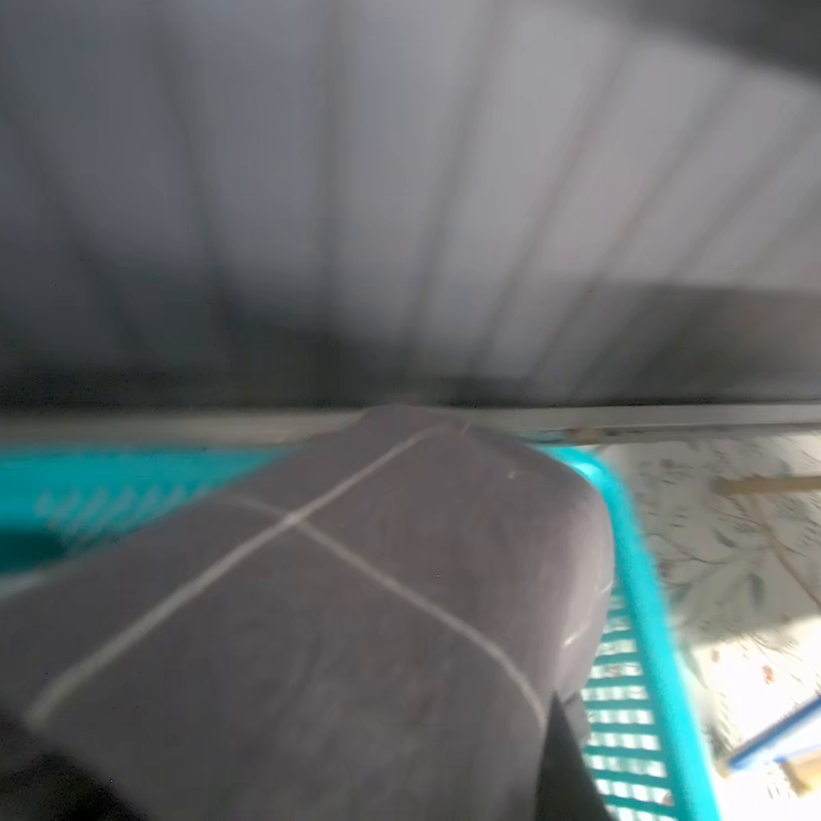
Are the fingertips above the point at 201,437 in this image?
no
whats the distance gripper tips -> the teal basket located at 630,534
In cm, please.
19.3 cm
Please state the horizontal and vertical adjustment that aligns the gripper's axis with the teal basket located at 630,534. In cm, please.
9.3 cm to the right, then 9.1 cm down
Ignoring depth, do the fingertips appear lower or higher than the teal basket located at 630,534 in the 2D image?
lower
